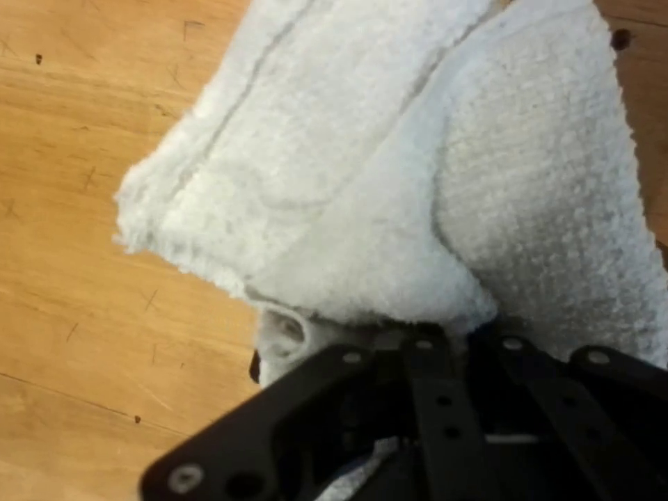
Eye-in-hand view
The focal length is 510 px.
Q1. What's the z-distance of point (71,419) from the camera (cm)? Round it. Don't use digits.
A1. Thirty-eight centimetres

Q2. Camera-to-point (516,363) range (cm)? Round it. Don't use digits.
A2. Twelve centimetres

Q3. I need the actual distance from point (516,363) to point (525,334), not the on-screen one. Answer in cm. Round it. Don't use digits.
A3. Two centimetres

